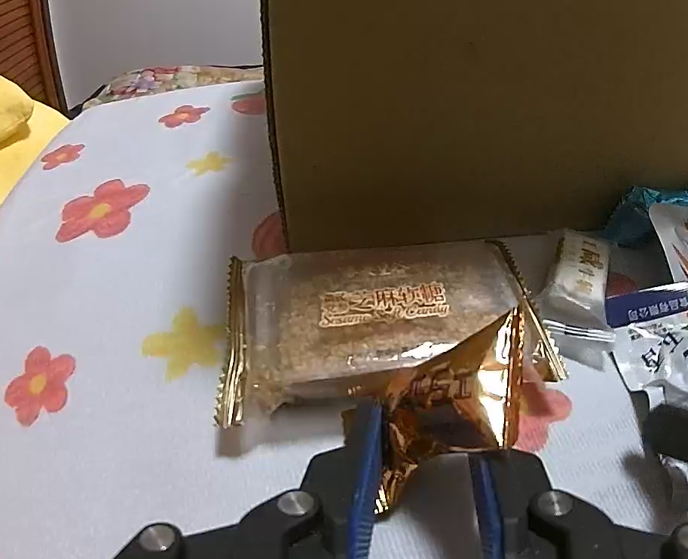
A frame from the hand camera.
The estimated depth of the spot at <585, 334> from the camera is 0.152 meters.
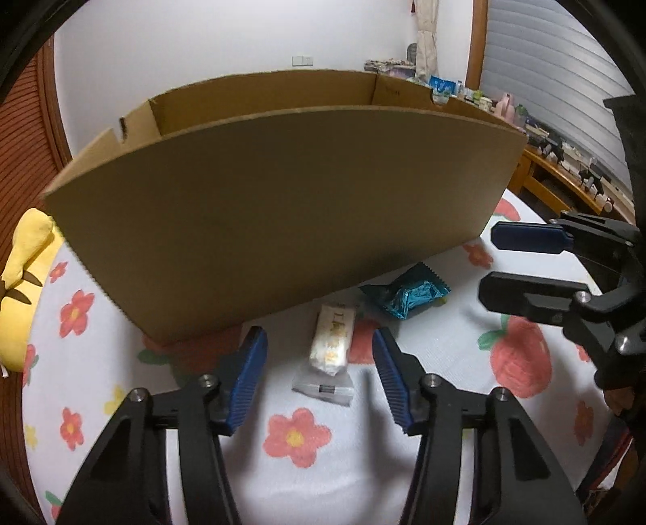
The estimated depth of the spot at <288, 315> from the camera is 0.159 meters.
